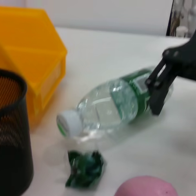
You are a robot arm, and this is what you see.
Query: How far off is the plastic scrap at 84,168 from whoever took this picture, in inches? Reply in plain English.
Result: The camera is separated from the plastic scrap at 84,168 by 9.6 inches.
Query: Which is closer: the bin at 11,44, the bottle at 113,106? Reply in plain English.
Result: Between the bin at 11,44 and the bottle at 113,106, the lens is nearest to the bottle.
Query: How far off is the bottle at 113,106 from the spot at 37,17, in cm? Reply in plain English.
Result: Straight-line distance, the spot at 37,17 to the bottle at 113,106: 17.8 centimetres.
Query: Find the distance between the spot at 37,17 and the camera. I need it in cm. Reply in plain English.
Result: The spot at 37,17 lies at roughly 36.6 centimetres from the camera.
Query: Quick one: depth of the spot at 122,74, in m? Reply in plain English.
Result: The spot at 122,74 lies at roughly 0.473 metres from the camera.
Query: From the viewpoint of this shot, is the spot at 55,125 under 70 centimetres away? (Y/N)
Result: Y
